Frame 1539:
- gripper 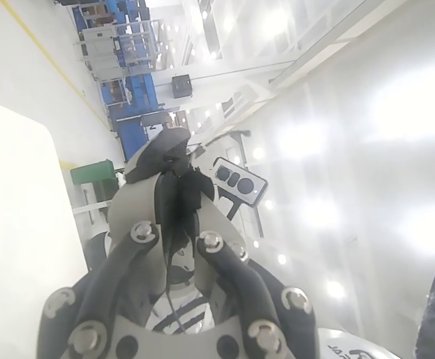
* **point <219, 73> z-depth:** 527.0 cm
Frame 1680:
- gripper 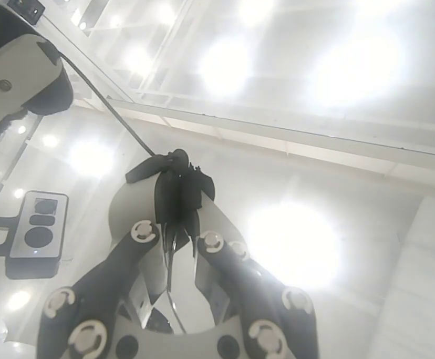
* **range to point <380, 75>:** 244.2 cm
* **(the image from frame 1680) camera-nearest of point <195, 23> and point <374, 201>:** point <374, 201>
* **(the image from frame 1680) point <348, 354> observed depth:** 195.1 cm
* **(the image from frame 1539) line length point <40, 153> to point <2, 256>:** 35.1 cm
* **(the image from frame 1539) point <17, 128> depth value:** 52.3 cm
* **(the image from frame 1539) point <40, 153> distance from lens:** 62.0 cm
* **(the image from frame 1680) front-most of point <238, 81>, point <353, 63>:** point <353, 63>
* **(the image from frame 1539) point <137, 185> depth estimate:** 11.6 cm
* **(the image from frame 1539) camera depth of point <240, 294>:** 7.2 cm
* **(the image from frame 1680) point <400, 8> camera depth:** 268.4 cm
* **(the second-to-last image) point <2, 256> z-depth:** 37.6 cm
